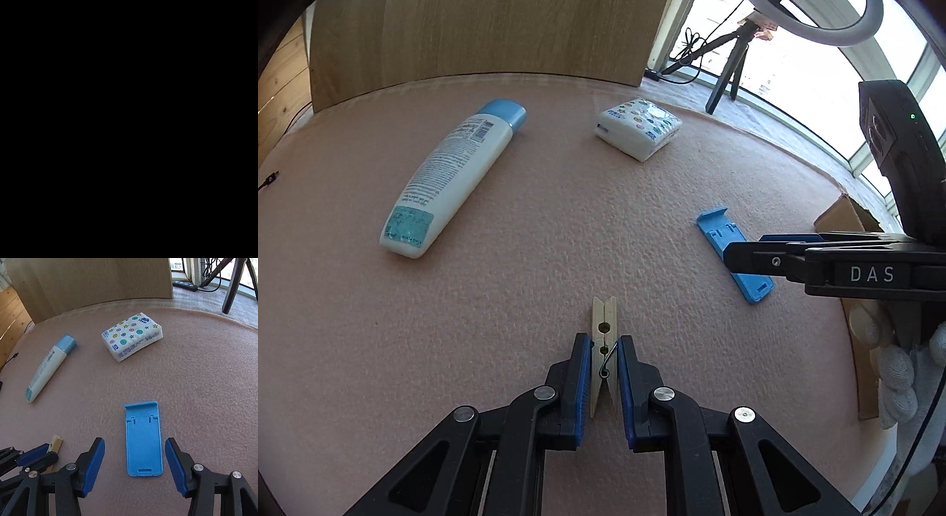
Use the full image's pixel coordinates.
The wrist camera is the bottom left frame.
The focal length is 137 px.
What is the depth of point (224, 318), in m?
0.164
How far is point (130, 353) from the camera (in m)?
0.175
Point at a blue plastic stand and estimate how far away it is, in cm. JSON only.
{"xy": [144, 441], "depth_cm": 13.6}
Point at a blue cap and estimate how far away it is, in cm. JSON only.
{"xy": [66, 344], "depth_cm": 20.0}
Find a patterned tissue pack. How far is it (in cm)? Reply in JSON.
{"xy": [133, 336], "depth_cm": 15.7}
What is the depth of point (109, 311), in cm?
24.5
